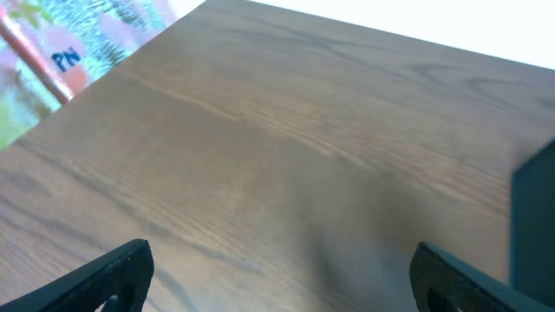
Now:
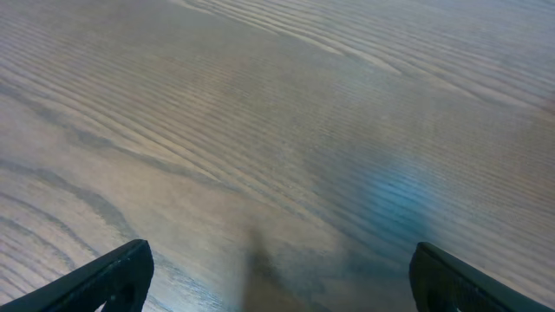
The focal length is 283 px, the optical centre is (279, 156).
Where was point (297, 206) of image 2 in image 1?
[298, 284]
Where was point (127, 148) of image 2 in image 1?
[182, 237]
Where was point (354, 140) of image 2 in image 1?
[340, 232]
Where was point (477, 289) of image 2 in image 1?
on the gripper
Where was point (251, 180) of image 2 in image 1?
[267, 264]
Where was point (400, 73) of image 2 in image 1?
[378, 173]
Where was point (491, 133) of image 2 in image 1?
[442, 226]
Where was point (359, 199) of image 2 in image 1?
[341, 280]
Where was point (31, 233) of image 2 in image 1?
hidden
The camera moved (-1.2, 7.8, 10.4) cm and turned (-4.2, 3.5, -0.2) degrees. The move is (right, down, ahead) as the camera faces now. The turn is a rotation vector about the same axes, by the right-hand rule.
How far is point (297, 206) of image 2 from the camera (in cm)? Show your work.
Match in image 1: (298, 284)
Lens distortion: small
Corrected for the turn = (298, 284) rotated by (4.2, -3.5, 0.2) degrees = (280, 260)
Shift in y = 260 - 206 = 54 px
Pixels from centre = 260 - 156 = 104 px
Depth = (focal length * move down - pixels from centre * move ahead) / shift = (283 * 7.8 - 104 * 10.4) / 54 = (2207.4 - 1081.6) / 54 = 1125.8 / 54 = 20.8 cm
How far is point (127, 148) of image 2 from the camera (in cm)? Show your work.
Match in image 1: (182, 237)
Lens distortion: small
Corrected for the turn = (182, 237) rotated by (4.2, -3.5, 0.2) degrees = (164, 216)
Shift in y = 216 - 148 = 68 px
Pixels from centre = 216 - 156 = 60 px
Depth = (focal length * move down - pixels from centre * move ahead) / shift = (283 * 7.8 - 60 * 10.4) / 68 = (2207.4 - 624) / 68 = 1583.4 / 68 = 23.3 cm
